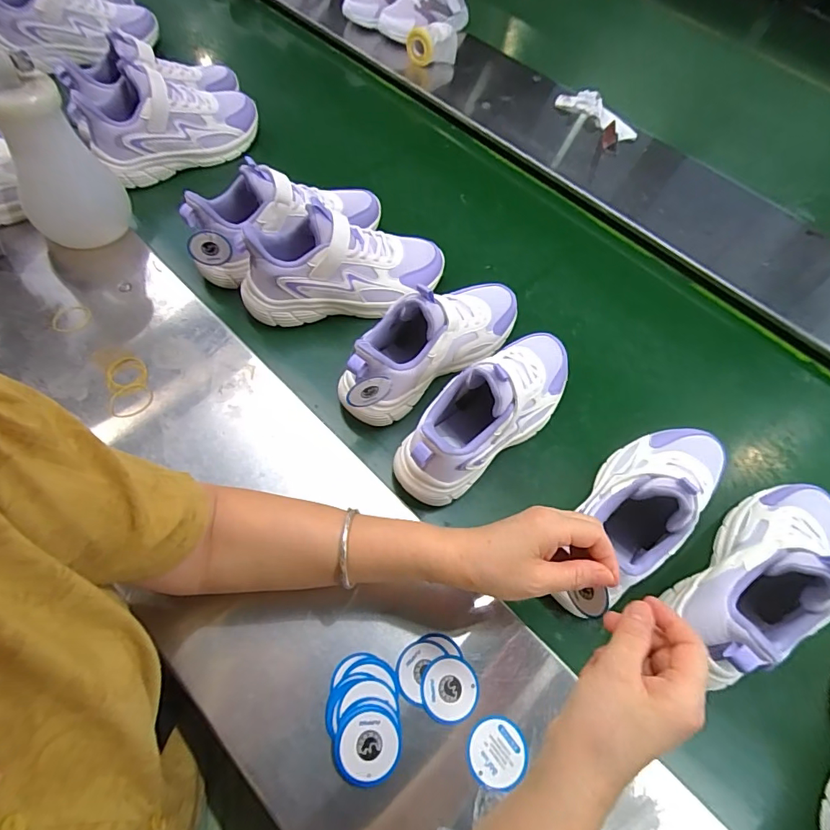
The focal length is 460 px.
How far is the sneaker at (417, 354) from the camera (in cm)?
51.5
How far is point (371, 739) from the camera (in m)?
0.352
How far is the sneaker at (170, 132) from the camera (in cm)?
68.4
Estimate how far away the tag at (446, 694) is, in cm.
38.4
